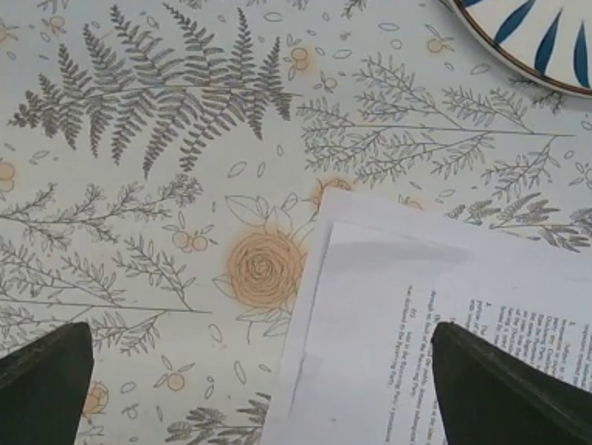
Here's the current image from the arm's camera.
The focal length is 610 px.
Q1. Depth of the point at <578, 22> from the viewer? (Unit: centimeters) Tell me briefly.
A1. Close to 36.3 cm.

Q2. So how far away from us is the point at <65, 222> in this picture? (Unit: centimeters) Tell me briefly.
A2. Estimated at 32.9 cm.

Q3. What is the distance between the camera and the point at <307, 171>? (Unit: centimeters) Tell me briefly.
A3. Close to 34.4 cm.

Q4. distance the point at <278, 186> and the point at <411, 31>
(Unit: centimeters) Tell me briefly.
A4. ~12.0 cm

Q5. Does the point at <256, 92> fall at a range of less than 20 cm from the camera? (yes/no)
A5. No.

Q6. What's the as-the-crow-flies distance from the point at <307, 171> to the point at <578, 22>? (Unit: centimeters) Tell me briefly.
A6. About 17.9 cm apart.

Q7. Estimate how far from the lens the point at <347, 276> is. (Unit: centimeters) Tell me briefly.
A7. Somewhere near 33.5 cm.

